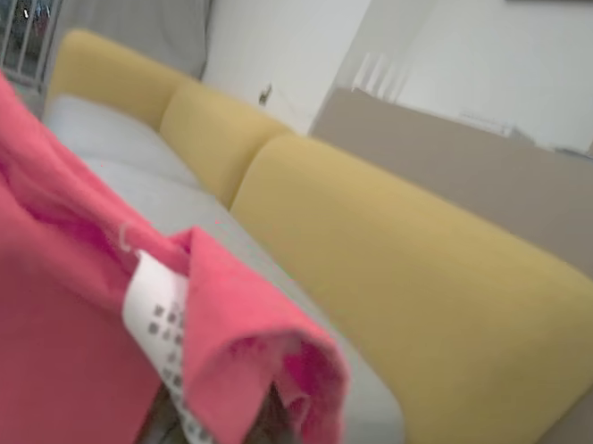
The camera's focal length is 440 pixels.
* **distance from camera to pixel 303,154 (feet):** 4.9
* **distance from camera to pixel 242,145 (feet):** 5.8
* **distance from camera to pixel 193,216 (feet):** 4.0
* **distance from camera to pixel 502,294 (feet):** 2.7
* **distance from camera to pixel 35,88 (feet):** 10.7
